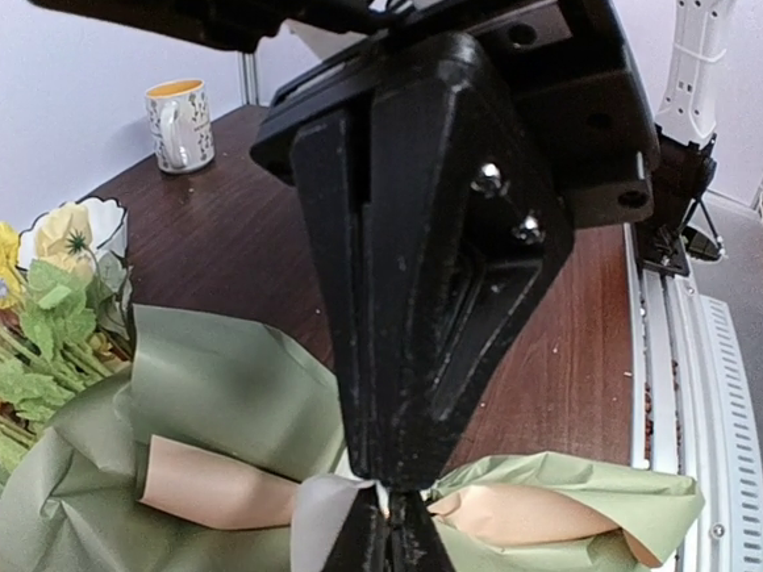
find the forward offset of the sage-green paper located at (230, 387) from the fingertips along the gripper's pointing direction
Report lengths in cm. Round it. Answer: It's 7 cm.
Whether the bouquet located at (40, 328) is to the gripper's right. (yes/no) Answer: no
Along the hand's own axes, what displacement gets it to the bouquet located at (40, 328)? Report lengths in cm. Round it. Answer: The TCP reaches the bouquet located at (40, 328) after a tool-frame translation of 21 cm to the left, 3 cm down and 11 cm forward.
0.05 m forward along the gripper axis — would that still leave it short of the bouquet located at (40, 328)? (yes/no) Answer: yes
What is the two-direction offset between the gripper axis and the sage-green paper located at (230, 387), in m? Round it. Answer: You'd move 0.06 m to the left and 0.02 m down.
